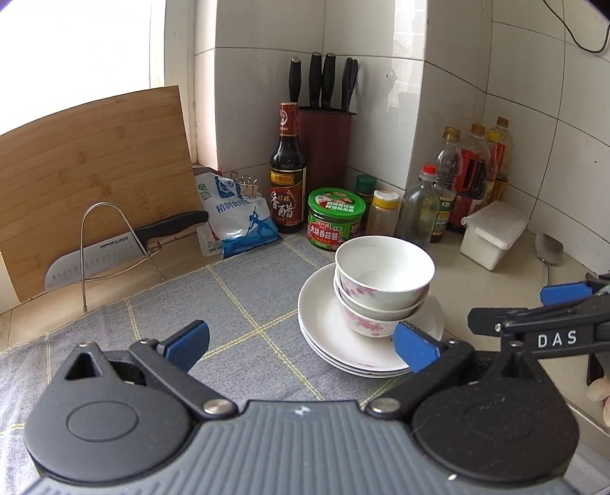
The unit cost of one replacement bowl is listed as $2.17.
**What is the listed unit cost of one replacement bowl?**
The listed unit cost of one replacement bowl is $2.17.

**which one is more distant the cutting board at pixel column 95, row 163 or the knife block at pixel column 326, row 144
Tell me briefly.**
The knife block is the more distant one.

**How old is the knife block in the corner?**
Its age cannot be determined.

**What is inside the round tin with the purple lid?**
The lid is green, not purple; its contents are not visible.

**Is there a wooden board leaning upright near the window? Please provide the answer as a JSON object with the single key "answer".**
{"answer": "yes"}

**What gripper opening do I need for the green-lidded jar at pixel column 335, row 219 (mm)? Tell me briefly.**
Probably around 93 mm.

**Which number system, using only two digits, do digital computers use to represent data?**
The binary system.

